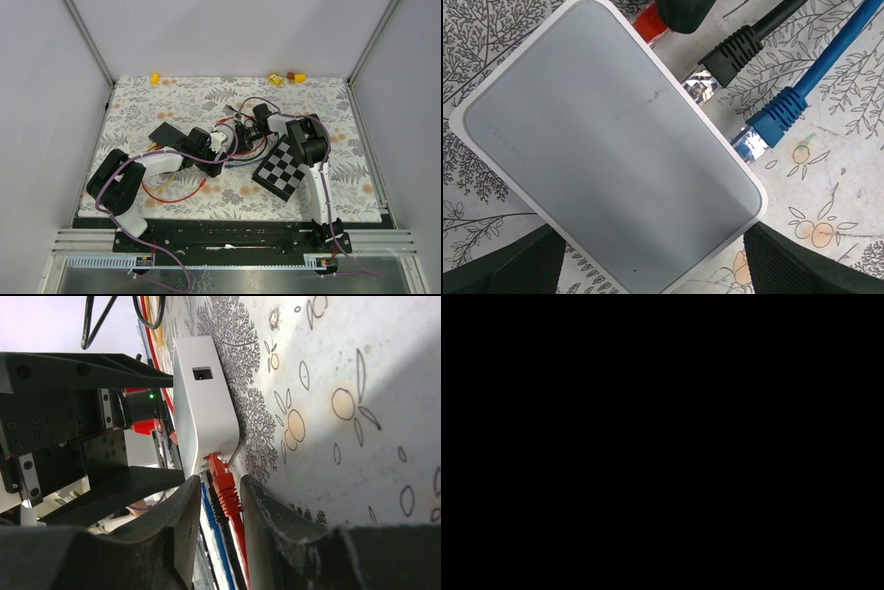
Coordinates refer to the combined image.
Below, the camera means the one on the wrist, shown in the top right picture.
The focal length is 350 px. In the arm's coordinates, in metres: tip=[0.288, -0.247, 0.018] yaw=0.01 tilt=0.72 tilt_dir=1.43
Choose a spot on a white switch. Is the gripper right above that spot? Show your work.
White switch: pixel (607, 142)
Spot straight below the gripper: (656, 222)
Gap right in the image ≈ -0.019 m
Gap up in the image ≈ 0.036 m
Image right, in the arm's axes = (cos(yaw), sin(yaw)) = (cos(0.01), sin(0.01)) = (1.000, 0.010)
Image up, in the arm's axes = (-sin(yaw), cos(yaw)) = (-0.010, 1.000)
Move = gap right · image right + gap up · image up = -0.019 · (1.000, 0.010) + 0.036 · (-0.010, 1.000) = (-0.019, 0.036) m
Target = tip + move = (0.288, -0.247) + (-0.019, 0.036) = (0.269, -0.211) m
Length of the move = √((-0.019)² + 0.036²) = 0.041 m
Lined up (within 0.02 m)? 0.041 ≥ 0.02, so no
